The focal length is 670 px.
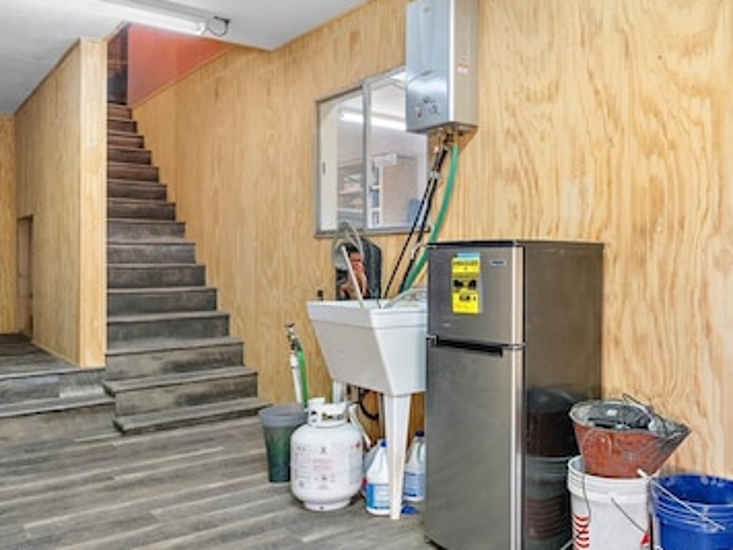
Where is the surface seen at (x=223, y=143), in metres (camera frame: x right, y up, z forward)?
(-1.13, 1.08, 5.74)

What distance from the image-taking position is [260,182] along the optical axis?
516 cm

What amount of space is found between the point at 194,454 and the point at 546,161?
2674 millimetres

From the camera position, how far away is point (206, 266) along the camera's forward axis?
612 centimetres

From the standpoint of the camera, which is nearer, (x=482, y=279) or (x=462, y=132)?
(x=482, y=279)

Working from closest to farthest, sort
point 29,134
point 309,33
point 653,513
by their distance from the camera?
point 653,513, point 309,33, point 29,134

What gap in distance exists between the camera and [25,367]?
5141 millimetres

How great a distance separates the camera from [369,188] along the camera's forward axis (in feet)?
13.4

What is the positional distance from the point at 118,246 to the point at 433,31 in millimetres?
3940

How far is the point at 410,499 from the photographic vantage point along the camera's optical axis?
3088 millimetres

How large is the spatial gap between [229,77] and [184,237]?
1.69 meters

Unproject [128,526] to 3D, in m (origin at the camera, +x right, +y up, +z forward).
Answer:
(-0.98, -1.06, 3.08)

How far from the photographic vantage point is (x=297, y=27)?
176 inches

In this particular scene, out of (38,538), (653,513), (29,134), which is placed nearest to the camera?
(653,513)

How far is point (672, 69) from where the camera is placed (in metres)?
2.28

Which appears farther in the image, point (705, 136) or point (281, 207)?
point (281, 207)

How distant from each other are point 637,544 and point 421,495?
3.68 ft

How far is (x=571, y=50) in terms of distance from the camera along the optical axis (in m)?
2.68

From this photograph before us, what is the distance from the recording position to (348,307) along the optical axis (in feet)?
9.94

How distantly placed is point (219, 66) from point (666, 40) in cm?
426

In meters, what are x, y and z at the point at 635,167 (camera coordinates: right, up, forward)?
(1.02, 0.41, 2.43)

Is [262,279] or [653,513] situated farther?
[262,279]

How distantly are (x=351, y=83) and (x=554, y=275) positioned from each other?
2225 mm
